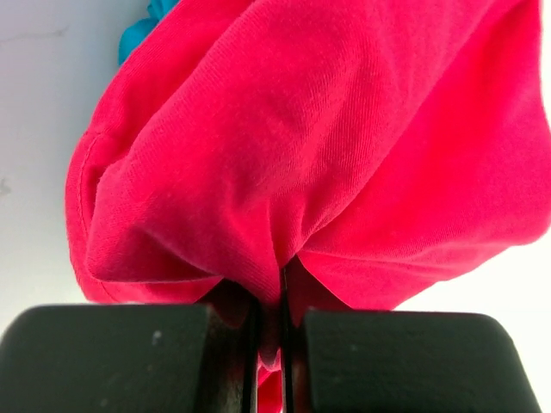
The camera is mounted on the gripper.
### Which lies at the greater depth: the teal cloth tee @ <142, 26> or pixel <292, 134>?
the teal cloth tee @ <142, 26>

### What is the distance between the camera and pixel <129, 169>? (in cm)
9.2cm

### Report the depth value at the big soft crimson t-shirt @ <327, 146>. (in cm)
10.7cm

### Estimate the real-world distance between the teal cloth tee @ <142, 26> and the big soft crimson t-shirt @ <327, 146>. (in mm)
139mm

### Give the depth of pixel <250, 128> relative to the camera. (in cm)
9.2cm

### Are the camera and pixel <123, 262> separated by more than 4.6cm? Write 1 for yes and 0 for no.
1

